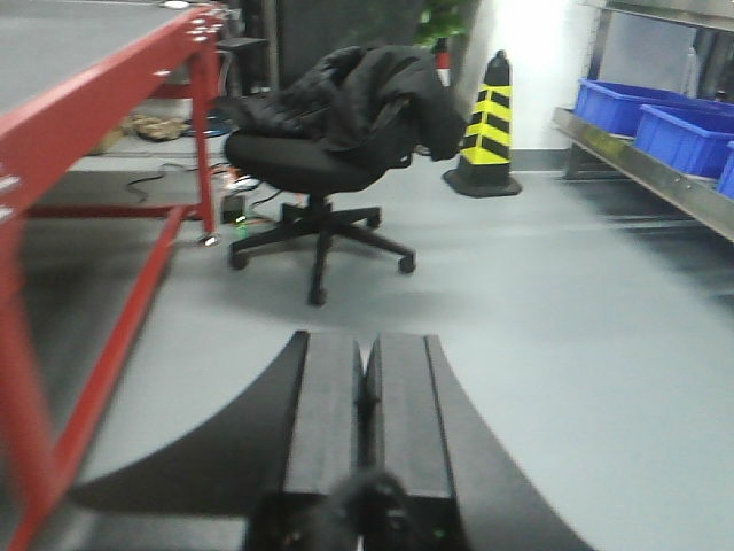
<question>If you measured from the camera, would pixel (484, 107) or pixel (582, 427) be closer?</question>
<answer>pixel (582, 427)</answer>
<question>i need the depth for pixel (137, 427)</question>
<answer>1.26 meters</answer>
<question>What's the distance to pixel (680, 116) from the camera position?</question>
<answer>2.11 meters</answer>
<question>How far from the camera would you say pixel (418, 242) is?</question>
<answer>2.15 meters</answer>
<question>What's the z-distance of pixel (530, 484) from the camera?</question>
<answer>0.08 meters</answer>
<question>I'm wondering how far pixel (418, 242) is from pixel (137, 427).</question>
<answer>1.22 meters</answer>
